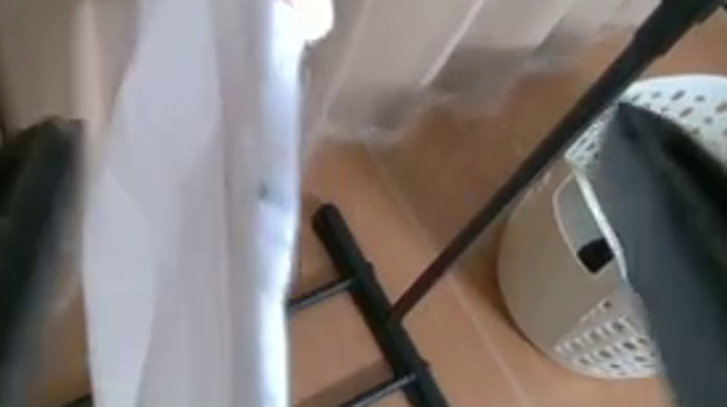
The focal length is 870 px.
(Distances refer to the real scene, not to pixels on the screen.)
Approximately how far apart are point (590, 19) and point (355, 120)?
0.423 metres

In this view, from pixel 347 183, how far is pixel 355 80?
0.902ft

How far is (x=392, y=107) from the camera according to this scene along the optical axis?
4.513 ft

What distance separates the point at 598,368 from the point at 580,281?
9.30 inches

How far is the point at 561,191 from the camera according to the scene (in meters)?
1.168

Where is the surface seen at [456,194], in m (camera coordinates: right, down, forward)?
(0.152, -0.017, 1.484)

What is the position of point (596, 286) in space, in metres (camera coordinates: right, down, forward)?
(0.291, 0.104, 1.130)

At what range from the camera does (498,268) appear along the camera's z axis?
56.37 inches

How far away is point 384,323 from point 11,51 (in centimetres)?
79.8

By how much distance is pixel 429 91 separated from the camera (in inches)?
54.83

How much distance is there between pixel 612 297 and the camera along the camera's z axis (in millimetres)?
1094

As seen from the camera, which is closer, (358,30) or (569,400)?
(358,30)

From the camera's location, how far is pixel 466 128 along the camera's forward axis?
1.541 metres

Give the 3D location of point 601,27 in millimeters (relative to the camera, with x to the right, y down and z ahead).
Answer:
(400, -301, 1505)

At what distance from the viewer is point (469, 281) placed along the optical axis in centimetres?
144.3

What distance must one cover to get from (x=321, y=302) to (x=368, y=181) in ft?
0.761

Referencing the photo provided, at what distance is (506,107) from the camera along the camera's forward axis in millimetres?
1575

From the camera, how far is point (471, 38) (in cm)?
125.1

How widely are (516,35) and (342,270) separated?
0.447 metres
